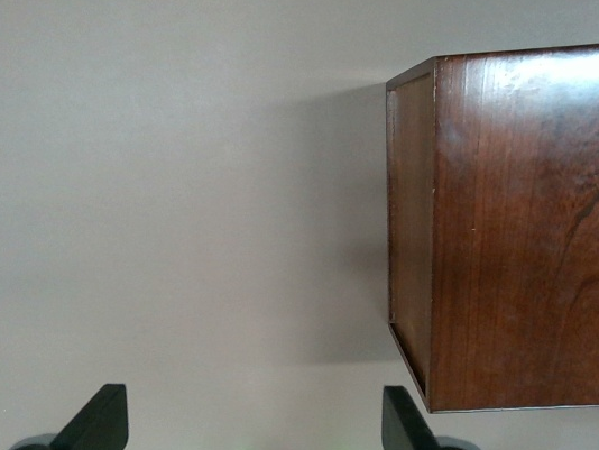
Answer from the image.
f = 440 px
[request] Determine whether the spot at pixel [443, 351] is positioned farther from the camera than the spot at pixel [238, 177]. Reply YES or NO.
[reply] NO
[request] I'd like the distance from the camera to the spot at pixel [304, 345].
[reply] 65.7 cm
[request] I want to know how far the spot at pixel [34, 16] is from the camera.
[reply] 56.0 cm
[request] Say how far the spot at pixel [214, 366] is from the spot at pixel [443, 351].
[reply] 37.4 cm
